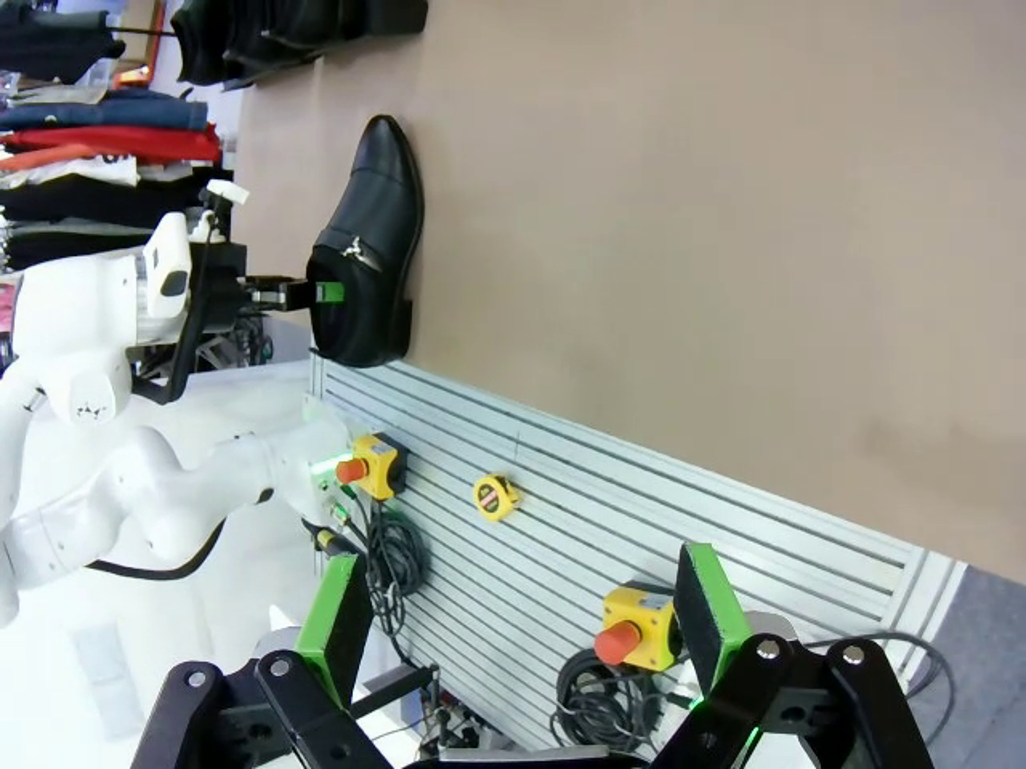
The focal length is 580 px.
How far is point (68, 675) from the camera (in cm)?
134.6
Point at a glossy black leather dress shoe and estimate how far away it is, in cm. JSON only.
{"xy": [369, 241], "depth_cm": 56.1}
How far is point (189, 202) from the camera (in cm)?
159.6
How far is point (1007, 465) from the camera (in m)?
0.268
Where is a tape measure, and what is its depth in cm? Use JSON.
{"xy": [497, 497], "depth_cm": 74.4}
